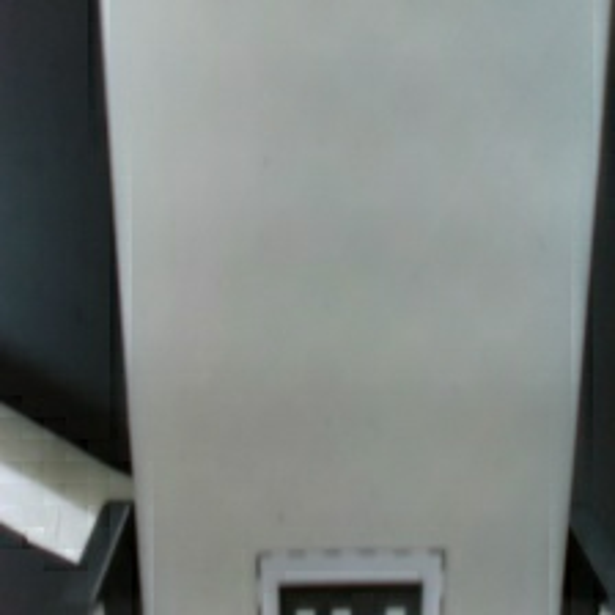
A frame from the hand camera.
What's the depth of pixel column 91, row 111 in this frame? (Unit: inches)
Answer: Close to 9.2 in.
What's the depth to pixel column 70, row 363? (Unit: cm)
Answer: I'd say 25.6 cm.
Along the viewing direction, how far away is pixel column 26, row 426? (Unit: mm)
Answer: I'd say 254 mm.
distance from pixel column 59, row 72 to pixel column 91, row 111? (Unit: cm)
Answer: Estimated: 1.9 cm.
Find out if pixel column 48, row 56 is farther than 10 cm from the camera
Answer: yes
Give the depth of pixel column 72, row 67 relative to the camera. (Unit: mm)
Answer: About 229 mm.
